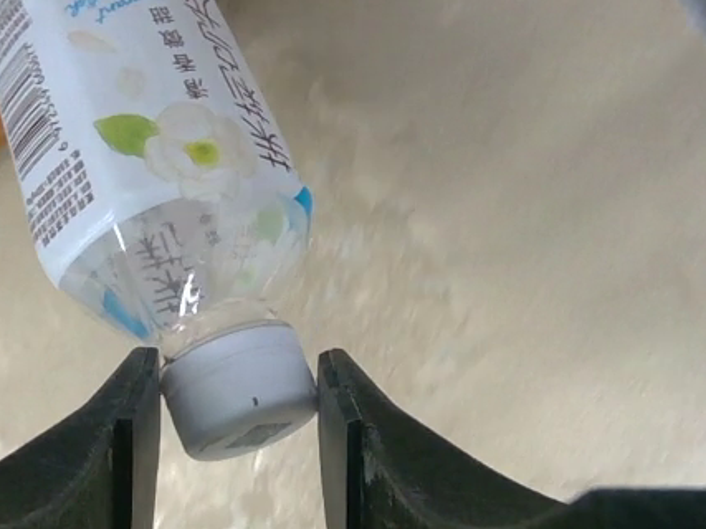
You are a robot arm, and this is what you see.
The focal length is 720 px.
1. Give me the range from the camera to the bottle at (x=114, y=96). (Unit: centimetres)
14.0cm
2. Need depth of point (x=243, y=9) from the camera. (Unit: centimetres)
26.4cm
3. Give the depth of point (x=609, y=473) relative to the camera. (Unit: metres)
0.246m
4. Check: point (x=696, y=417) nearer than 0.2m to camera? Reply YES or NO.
NO
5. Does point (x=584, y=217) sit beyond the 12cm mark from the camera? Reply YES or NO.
YES
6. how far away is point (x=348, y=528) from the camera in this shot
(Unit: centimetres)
10.2cm
